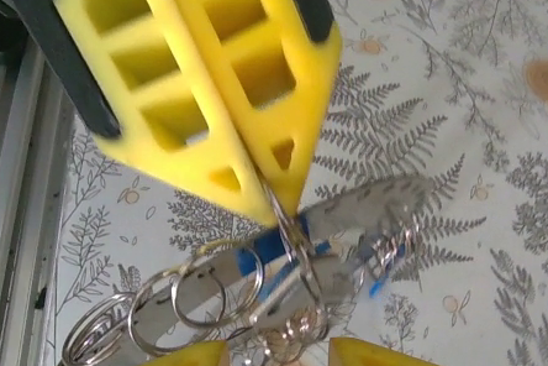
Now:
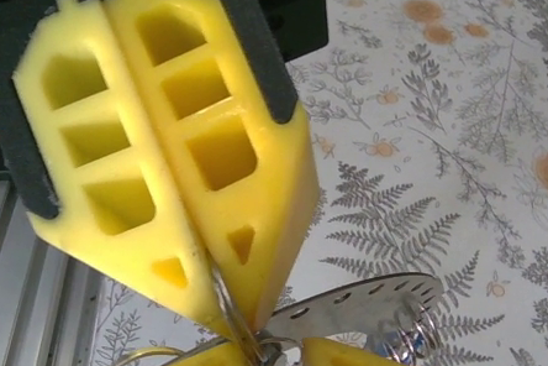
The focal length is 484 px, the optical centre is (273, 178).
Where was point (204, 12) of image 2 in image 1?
moved
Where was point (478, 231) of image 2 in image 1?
[464, 135]
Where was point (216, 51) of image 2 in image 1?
moved
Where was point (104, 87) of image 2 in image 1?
moved
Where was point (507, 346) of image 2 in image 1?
[488, 247]
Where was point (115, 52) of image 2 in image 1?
moved
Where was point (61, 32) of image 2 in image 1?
moved
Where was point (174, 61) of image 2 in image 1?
moved
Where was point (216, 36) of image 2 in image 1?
moved
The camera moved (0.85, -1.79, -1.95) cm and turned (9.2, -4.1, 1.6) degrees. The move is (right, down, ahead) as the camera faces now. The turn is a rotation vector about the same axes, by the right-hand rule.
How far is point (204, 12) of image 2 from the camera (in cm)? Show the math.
Match in image 1: it moved, so can't triangulate
Depth by eye: about 8.4 cm
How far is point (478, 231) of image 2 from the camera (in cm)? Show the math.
Match in image 1: (464, 135)
Lens distortion: small
Corrected for the turn = (464, 135) rotated by (-9.2, 4.1, -1.6) degrees = (505, 207)
Disparity in x = 505 - 478 = 27 px
Pixels from centre = 505 - 273 = 232 px
Depth = (focal length * move right - pixels from centre * move ahead) / disparity = (484 * 0.85 - 232 * (-1.95)) / 27 = (411.4 - (-452.4)) / 27 = 863.8 / 27 = 32.0 cm
